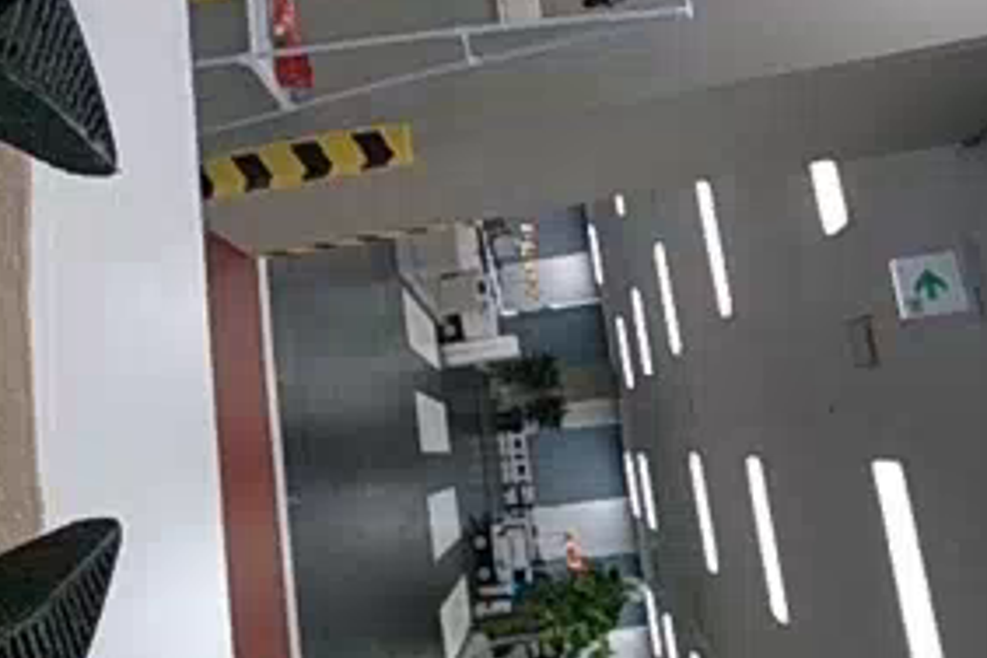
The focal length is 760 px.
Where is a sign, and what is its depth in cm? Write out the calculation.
Location: (932, 292)
Edge pixels: (898, 292), (963, 280)
Size in pixels = √((963 − 898)² + (292 − 280)²) = 66 px
Actual size ≈ 23.1 cm
Distance from the camera = focal length × actual size / size in pixels = 760 × 23.1 / 66 = 266.0 cm
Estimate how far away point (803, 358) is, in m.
4.679
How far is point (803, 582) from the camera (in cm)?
528.5
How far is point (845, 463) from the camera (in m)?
4.233
